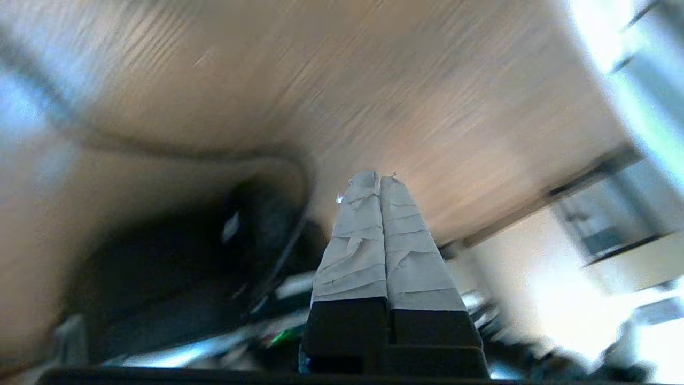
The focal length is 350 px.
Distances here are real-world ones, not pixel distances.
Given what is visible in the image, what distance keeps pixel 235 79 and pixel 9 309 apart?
56.9 cm

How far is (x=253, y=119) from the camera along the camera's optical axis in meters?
0.52

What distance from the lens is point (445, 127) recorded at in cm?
84.4

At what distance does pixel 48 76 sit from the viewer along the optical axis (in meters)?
0.34

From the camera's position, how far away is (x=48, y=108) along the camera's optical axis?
366 mm

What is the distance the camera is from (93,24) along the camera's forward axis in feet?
1.03

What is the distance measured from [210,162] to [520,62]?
25.39 inches

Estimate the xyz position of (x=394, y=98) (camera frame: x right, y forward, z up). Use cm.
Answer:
(9.4, 63.6, 18.4)

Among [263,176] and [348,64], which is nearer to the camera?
[348,64]

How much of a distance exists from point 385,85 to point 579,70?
608 mm

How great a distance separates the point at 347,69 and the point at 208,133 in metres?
0.23

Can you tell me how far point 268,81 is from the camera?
468 millimetres

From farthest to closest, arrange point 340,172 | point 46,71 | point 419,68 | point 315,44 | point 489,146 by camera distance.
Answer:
point 489,146 > point 340,172 > point 419,68 > point 315,44 > point 46,71

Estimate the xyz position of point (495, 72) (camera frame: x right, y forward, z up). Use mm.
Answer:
(311, 705, 258)

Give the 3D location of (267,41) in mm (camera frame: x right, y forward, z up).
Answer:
(-91, 411, 188)

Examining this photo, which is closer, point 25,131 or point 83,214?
point 25,131

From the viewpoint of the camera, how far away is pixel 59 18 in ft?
0.98

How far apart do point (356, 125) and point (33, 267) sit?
2.039 ft

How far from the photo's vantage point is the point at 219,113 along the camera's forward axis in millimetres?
483

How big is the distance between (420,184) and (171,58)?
88.9cm

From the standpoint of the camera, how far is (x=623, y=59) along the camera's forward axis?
24.17 inches

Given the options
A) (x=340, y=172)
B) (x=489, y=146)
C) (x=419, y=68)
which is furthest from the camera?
(x=489, y=146)

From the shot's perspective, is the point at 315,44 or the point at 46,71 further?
the point at 315,44
